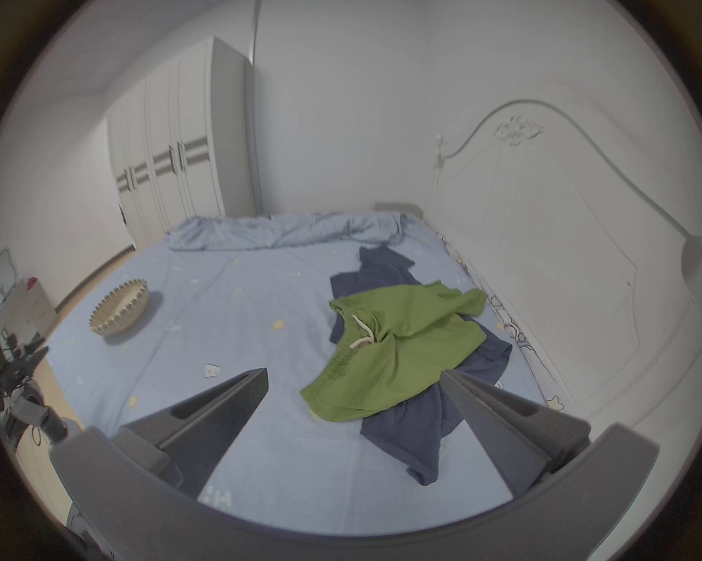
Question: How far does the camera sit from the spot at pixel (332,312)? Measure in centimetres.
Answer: 50.7

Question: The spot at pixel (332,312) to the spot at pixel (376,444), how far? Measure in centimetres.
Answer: 33.1

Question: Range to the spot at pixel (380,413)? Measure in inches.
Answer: 10.9

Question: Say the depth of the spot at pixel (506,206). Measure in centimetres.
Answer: 48.3

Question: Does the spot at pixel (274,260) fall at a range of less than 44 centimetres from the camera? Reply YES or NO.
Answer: NO

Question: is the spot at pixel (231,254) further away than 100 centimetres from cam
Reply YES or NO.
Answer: NO

